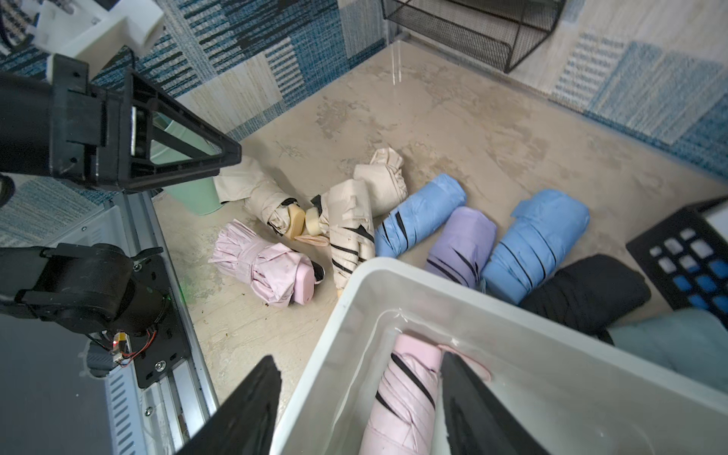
1. If the next step is backing off from the folded pale pink umbrella at <402, 393>, which way, right or left in the camera image, should the gripper head? Format: JSON
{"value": "left"}
2. If a tag for the gripper must sit beside it facing the folded pale pink umbrella at <402, 393>, should it go on the gripper's left or right side? Format: JSON
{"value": "right"}
